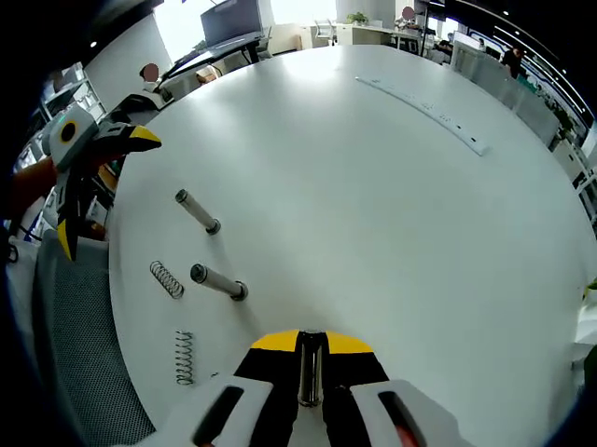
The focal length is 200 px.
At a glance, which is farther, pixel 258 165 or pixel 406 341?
pixel 258 165

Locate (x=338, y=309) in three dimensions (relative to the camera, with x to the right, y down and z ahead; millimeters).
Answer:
(23, 54, 143)

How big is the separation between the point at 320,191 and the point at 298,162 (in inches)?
1.97

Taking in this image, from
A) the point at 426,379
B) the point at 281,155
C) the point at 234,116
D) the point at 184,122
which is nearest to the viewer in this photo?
the point at 426,379

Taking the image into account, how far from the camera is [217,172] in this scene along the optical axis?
222 millimetres

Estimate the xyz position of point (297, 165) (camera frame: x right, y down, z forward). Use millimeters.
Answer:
(-11, -81, 209)

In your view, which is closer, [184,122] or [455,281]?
[455,281]

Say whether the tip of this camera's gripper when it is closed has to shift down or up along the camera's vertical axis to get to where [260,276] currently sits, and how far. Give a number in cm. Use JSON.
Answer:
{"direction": "up", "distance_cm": 3.0}

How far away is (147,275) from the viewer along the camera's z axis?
17.3cm

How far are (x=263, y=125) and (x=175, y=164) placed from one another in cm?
15.4

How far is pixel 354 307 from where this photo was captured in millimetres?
142

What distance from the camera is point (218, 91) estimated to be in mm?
378

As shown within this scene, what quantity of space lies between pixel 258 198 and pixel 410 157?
182 mm

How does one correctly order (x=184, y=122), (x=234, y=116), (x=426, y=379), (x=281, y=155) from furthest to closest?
(x=184, y=122), (x=234, y=116), (x=281, y=155), (x=426, y=379)

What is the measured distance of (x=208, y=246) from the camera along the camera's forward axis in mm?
179

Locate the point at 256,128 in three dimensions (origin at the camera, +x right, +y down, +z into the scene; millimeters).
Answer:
(-75, -164, 255)

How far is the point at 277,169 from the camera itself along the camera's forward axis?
0.21 meters

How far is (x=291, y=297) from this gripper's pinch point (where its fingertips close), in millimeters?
34

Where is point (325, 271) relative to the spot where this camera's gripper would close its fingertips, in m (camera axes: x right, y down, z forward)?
(0.010, -0.035, 0.031)

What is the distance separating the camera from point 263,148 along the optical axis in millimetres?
230

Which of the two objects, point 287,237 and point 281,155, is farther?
point 281,155

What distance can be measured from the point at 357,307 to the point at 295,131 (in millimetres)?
226

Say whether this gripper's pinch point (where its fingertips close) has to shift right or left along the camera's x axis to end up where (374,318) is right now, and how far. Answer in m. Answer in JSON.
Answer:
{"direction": "right", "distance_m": 0.047}

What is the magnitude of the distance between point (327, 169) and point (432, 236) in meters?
0.13

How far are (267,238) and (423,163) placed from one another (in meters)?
0.20

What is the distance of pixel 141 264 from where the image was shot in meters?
0.18

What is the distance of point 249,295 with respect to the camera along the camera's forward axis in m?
0.15
